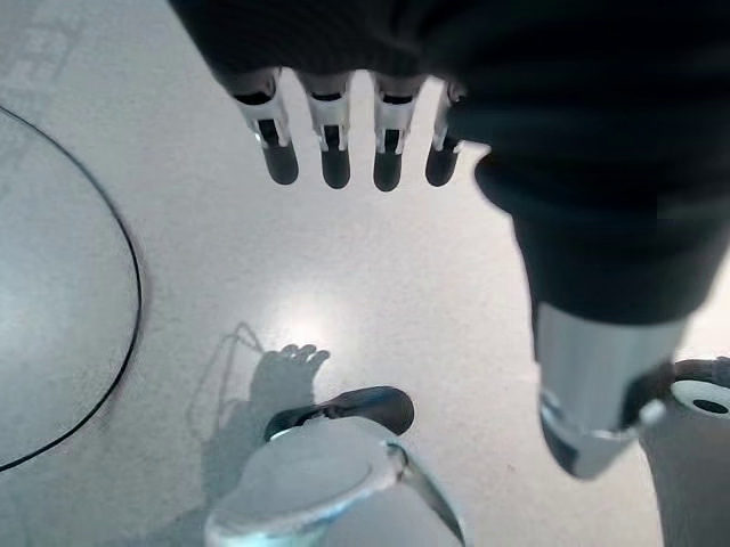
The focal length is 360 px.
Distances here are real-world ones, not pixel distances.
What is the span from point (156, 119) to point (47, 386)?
422mm

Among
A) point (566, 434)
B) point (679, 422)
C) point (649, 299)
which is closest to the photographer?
point (649, 299)

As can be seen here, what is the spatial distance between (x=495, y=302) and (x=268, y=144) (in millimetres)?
501

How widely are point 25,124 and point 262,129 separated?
0.651m

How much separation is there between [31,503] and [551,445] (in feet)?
1.864

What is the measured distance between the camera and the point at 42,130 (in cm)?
53.5

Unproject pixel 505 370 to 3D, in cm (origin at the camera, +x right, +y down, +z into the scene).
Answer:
(20.3, 11.7, 54.4)

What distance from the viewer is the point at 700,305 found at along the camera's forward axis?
7.1cm

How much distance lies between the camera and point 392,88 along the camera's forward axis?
0.140 meters

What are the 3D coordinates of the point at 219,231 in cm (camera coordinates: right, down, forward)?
(-23.0, -9.4, 53.5)

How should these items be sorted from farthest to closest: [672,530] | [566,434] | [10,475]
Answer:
[672,530]
[10,475]
[566,434]

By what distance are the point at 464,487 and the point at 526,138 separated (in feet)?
1.693

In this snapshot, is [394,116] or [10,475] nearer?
[394,116]

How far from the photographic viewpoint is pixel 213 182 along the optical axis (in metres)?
0.559

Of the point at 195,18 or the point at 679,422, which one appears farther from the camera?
the point at 679,422

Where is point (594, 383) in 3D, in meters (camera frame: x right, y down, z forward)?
(0.052, 0.021, 0.083)

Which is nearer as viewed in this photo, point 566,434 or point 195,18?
point 195,18

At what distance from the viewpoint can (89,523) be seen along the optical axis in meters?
0.406

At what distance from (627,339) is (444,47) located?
0.219 ft

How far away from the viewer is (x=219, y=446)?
449mm

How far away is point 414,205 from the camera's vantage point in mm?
614

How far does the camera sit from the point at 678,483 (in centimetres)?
54.9

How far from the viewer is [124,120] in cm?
56.4
